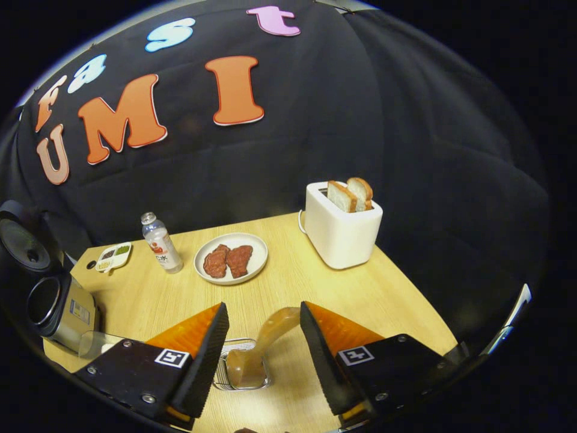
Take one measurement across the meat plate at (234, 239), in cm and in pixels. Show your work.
Physical size: about 20.2 cm
Edge pixels: (195, 270), (267, 247)
Size in pixels = sqrt((267 - 195)^2 + (270 - 247)^2) = 76 px
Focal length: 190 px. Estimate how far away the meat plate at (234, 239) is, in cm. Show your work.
Distance from the camera = focal length * physical size / size in pixels = 190 * 20.2 / 76 = 50.5 cm
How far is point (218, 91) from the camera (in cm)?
45.3
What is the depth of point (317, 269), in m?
0.430
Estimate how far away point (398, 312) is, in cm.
26.6
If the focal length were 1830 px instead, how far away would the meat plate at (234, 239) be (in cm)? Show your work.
Distance from the camera = focal length * physical size / size in pixels = 1830 * 20.2 / 76 = 486.4 cm
